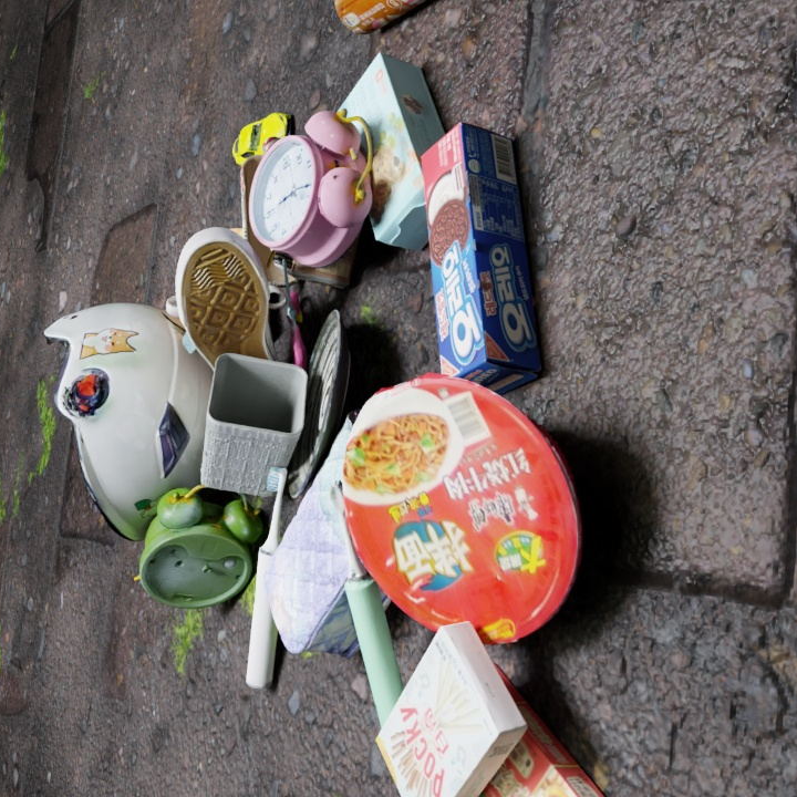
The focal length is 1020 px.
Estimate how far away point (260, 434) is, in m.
0.950
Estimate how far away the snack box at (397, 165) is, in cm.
90.9
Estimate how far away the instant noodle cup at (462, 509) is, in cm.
71.7
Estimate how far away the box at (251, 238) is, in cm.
108.1
